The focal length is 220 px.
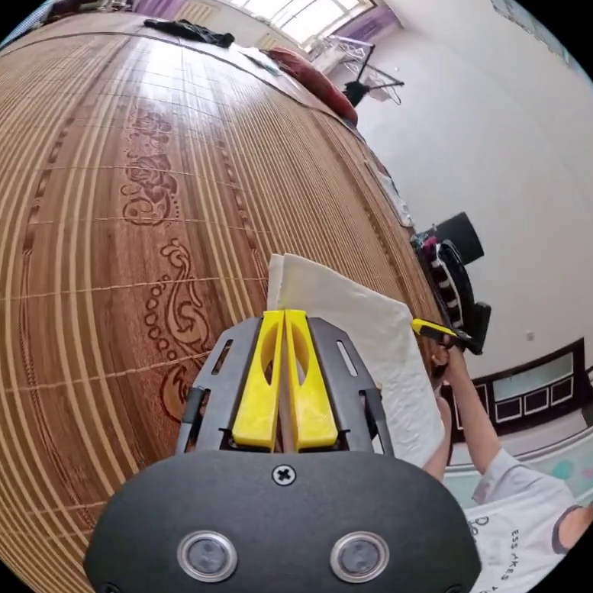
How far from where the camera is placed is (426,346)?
595 mm

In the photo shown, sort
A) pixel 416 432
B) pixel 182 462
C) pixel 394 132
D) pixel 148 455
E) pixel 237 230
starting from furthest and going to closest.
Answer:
pixel 394 132
pixel 416 432
pixel 237 230
pixel 148 455
pixel 182 462

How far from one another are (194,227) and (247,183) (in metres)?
0.144

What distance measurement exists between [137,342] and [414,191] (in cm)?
364.6

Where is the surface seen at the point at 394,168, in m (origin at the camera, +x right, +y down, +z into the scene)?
(1.549, -2.022, 2.887)

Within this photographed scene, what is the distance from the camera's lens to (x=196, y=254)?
0.686 feet

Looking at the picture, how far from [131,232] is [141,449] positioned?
193 mm

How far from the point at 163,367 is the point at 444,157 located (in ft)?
12.493

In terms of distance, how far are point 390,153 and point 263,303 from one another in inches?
150.41

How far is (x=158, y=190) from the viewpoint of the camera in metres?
0.202

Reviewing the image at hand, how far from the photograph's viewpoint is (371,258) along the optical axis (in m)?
0.549

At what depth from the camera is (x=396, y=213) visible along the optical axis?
94.2 cm

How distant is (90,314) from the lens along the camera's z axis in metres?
0.121

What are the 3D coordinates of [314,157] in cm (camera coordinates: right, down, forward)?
(5.6, -40.5, 55.9)

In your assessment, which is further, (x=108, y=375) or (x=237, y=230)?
(x=237, y=230)

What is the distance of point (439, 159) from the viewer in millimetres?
2416

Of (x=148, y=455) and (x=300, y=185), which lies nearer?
(x=148, y=455)

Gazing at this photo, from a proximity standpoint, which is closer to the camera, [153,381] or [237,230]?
[153,381]

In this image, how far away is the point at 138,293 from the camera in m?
0.155

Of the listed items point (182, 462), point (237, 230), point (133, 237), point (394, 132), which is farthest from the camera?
point (394, 132)

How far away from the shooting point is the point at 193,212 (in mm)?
225

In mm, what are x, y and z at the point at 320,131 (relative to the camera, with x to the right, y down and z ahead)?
(102, -654, 716)

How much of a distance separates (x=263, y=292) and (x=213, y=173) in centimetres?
19.4
